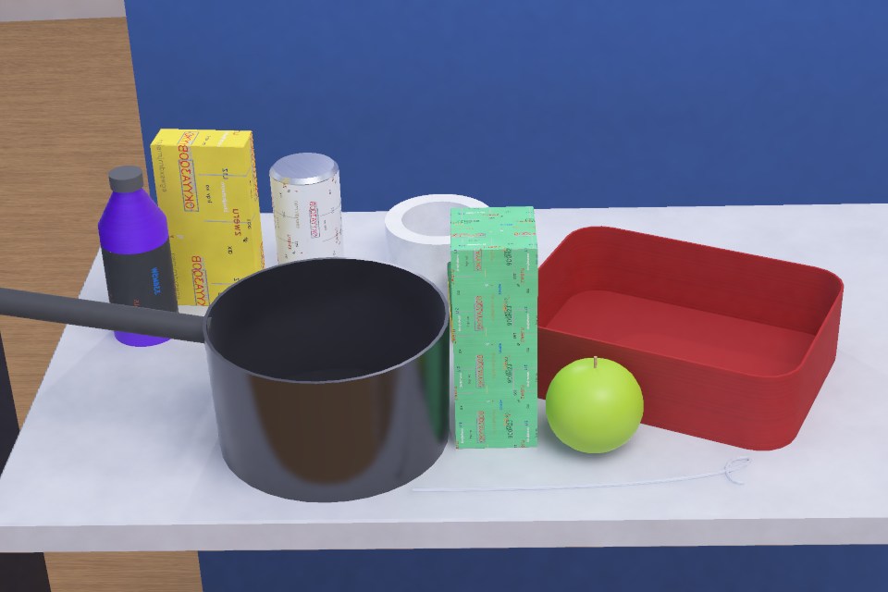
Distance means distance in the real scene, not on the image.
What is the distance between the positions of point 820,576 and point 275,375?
111.5 cm

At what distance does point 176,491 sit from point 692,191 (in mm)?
880

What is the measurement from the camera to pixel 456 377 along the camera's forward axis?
1.284 meters

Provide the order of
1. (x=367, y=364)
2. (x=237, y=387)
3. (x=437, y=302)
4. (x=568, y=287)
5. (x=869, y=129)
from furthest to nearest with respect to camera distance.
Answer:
(x=869, y=129), (x=568, y=287), (x=367, y=364), (x=437, y=302), (x=237, y=387)

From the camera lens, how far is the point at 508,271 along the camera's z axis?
1234 millimetres

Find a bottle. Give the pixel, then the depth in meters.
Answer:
(136,251), 1.424 meters

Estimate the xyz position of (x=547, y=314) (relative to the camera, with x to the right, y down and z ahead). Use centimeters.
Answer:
(9.6, 1.7, 147.6)

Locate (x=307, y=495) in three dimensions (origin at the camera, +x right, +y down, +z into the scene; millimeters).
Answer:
(-108, 158, 1259)

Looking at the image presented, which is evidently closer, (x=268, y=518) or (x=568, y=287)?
(x=268, y=518)

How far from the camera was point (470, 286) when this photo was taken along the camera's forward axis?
124.1 centimetres

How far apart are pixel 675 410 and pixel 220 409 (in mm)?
375

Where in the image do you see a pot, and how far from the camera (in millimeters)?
(308,343), 1407 millimeters

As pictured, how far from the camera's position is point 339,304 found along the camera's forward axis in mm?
1393

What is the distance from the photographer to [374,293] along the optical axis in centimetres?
138.1

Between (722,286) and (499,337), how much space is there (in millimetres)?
303

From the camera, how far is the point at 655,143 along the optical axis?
6.235 ft

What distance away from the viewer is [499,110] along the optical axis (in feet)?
6.176

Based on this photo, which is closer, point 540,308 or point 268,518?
point 268,518

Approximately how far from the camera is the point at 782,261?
1434 millimetres
